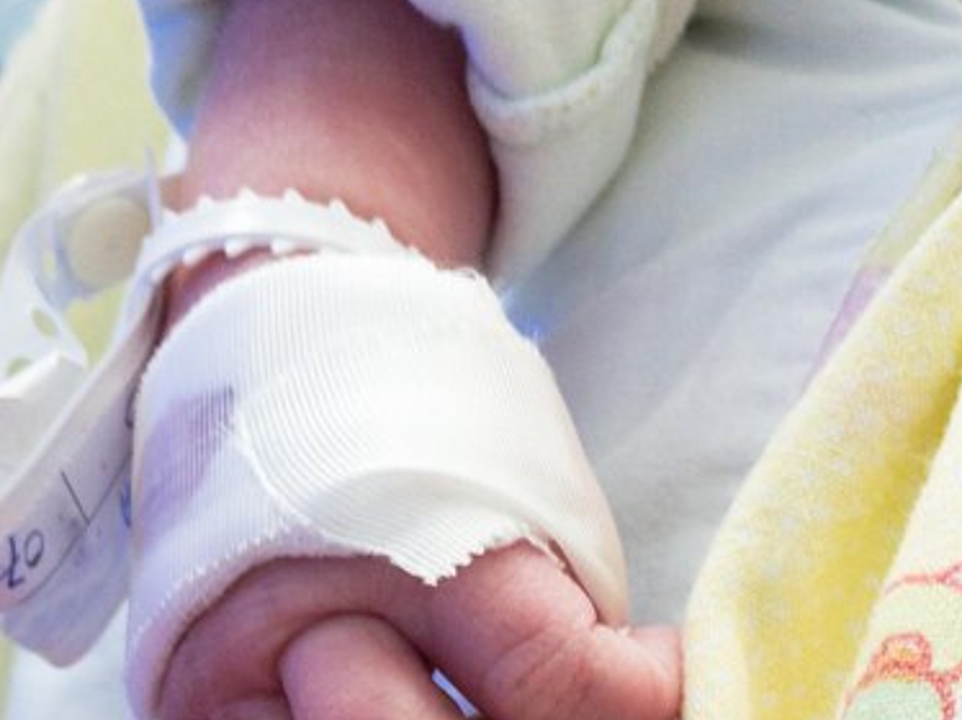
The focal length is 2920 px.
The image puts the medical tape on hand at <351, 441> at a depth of 22.8 cm.
